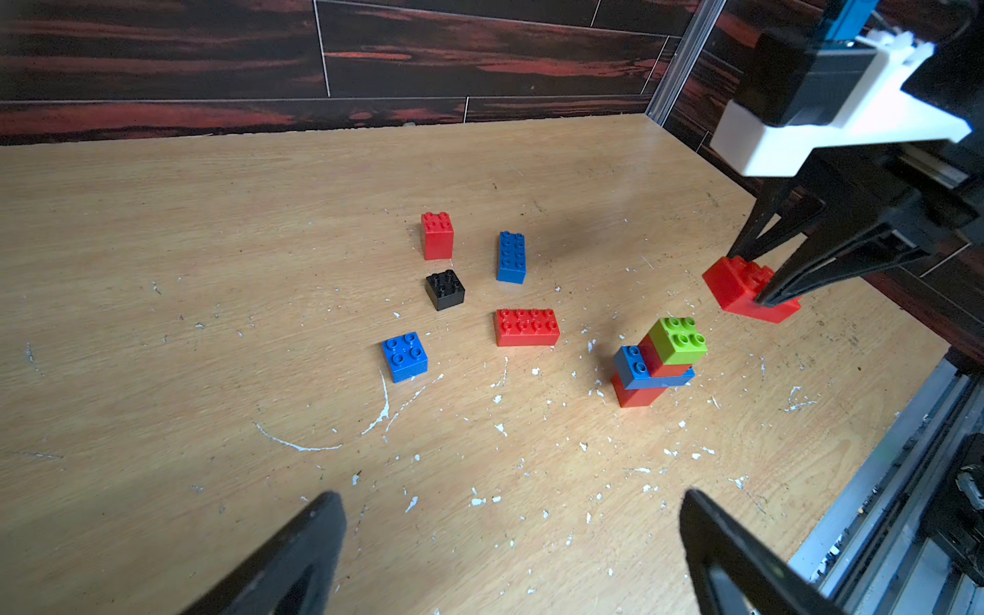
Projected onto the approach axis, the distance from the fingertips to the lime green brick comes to 6.9 inches.
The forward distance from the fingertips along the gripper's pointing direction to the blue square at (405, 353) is 7.6 inches.
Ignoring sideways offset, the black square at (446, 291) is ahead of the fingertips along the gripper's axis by 10.4 inches.
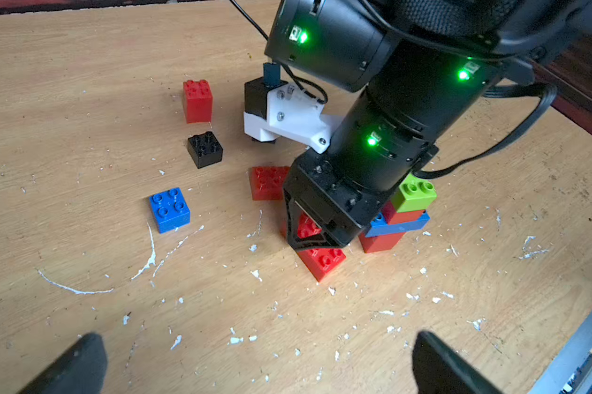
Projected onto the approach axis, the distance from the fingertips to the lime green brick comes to 6.8 inches.
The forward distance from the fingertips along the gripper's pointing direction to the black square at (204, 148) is 10.6 inches.
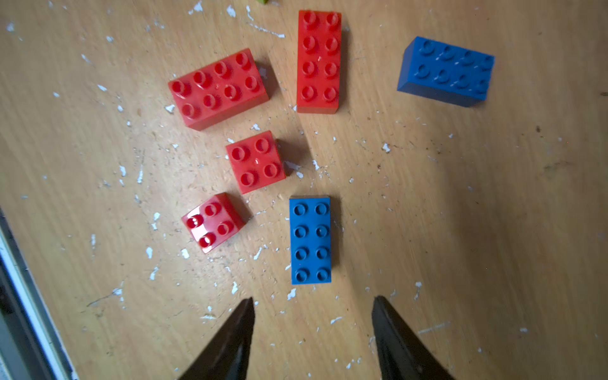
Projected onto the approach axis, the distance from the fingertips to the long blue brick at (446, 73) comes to 4.4 inches.
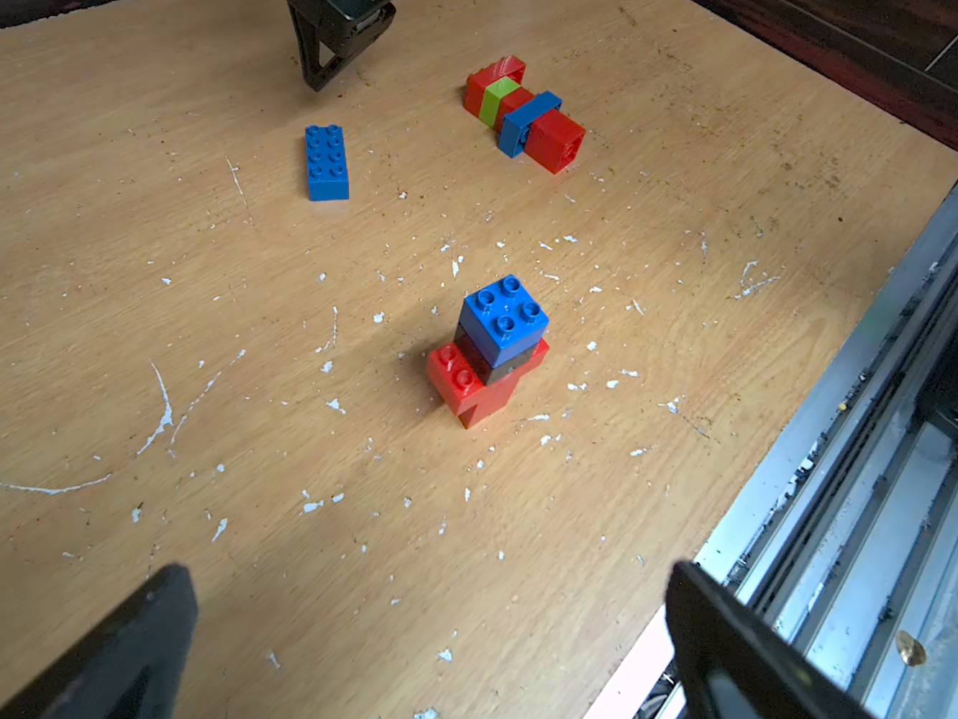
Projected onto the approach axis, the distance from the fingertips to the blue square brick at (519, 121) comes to 15.3 inches.
